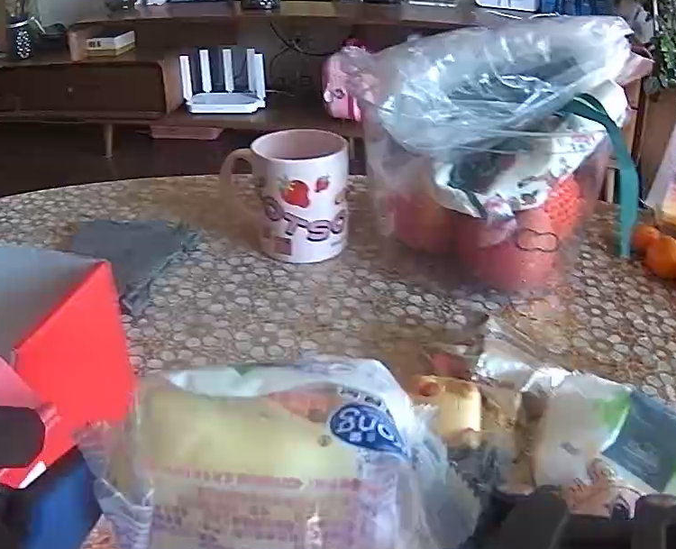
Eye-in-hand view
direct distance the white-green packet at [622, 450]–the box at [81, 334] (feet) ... 1.0
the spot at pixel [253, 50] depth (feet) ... 6.5
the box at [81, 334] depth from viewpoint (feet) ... 1.1
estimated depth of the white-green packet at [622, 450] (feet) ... 1.1
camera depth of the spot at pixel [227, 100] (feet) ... 6.6
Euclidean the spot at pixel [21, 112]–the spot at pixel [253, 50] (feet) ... 2.8
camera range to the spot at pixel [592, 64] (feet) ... 1.6
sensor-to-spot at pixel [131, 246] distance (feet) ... 1.9
